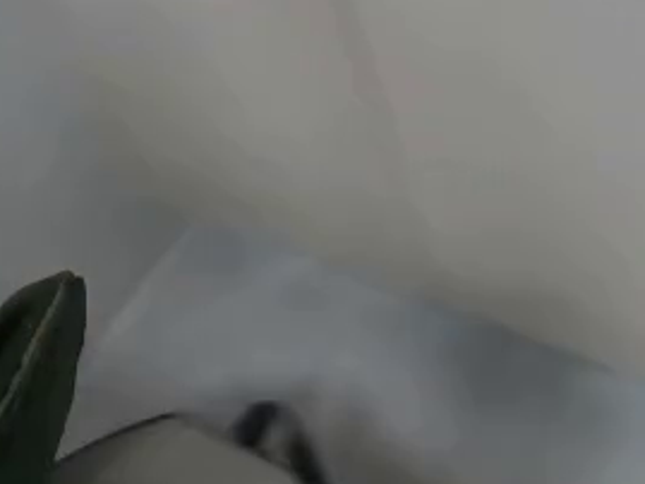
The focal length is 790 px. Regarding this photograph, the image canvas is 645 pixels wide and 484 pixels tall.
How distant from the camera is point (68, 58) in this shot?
2.841 feet

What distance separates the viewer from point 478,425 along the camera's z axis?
2.739 feet

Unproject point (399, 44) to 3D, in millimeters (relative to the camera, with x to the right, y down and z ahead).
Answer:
(56, -144, 590)

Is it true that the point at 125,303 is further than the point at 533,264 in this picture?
Yes

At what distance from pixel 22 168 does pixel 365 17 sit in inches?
20.04

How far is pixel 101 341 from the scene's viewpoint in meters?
1.044

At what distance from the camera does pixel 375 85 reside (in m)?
0.639

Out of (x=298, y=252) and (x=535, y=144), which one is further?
(x=298, y=252)

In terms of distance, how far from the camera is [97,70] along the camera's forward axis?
0.851 m

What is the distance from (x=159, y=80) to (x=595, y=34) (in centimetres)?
45.8

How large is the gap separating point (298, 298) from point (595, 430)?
386 millimetres

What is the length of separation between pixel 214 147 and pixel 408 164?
0.254 m

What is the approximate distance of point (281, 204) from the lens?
90.1 cm

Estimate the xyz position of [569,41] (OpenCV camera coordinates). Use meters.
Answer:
(0.155, -0.125, 0.506)

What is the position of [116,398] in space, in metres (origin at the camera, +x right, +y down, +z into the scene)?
(-0.263, 0.201, 0.983)

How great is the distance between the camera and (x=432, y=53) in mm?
579

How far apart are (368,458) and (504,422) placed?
0.502 ft

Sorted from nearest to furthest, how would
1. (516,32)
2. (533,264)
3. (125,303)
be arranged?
(516,32)
(533,264)
(125,303)

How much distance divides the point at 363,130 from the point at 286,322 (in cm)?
35.1

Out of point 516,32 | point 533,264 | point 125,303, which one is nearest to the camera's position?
point 516,32

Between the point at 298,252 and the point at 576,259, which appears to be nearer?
the point at 576,259

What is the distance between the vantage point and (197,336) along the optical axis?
1001 mm

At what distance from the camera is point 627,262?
0.661m
